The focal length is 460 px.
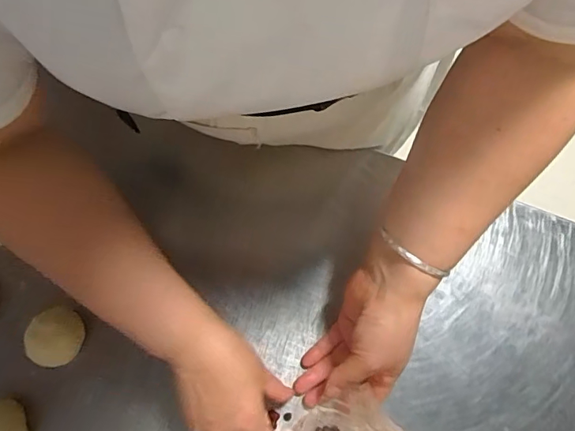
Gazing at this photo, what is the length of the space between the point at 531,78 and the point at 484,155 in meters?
0.057

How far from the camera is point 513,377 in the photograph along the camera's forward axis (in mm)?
479

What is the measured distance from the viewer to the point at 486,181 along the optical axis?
34.5 centimetres

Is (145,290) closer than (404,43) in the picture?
No

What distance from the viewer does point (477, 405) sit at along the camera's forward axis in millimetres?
470

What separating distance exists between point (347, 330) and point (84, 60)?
336 mm

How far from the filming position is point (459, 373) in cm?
47.6

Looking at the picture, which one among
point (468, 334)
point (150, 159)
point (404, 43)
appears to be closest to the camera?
point (404, 43)

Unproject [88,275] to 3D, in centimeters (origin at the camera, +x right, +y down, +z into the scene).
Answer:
(-15.2, 4.5, 33.5)

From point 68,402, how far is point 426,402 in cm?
35.3

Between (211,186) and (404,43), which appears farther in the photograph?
(211,186)

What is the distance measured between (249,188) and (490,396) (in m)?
0.370

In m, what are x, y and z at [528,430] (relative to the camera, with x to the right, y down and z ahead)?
(0.227, 0.204, 0.468)

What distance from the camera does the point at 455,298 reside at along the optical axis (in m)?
0.497

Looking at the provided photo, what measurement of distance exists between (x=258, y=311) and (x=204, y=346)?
0.118m

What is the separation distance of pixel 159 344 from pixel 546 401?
37.7 centimetres

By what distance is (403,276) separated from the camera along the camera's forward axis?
0.371 meters

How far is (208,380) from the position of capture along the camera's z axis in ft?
1.190

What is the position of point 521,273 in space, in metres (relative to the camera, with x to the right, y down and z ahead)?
(0.243, 0.060, 0.511)

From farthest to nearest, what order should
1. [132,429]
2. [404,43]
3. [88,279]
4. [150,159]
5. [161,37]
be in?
[150,159], [132,429], [88,279], [404,43], [161,37]

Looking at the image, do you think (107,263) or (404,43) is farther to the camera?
(107,263)

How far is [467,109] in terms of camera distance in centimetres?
33.9

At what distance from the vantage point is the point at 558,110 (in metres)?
0.323
